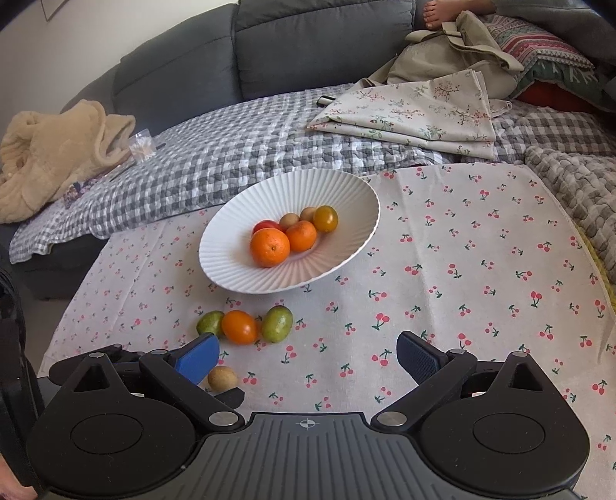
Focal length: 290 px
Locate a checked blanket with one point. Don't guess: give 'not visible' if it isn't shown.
(x=230, y=154)
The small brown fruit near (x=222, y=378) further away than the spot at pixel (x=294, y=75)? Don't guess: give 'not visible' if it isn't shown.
nope
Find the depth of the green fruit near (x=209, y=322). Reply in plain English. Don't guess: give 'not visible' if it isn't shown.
The distance from the camera to the green fruit near (x=209, y=322) comes out to 11 in.
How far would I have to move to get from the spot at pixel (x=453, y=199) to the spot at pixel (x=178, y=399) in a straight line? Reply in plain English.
The segment joining the spot at pixel (x=453, y=199) and the spot at pixel (x=178, y=399) has a length of 14 in.
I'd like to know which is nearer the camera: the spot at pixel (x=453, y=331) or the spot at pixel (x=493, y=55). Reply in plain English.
Of the spot at pixel (x=493, y=55) and the spot at pixel (x=453, y=331), the one nearer the lens is the spot at pixel (x=453, y=331).
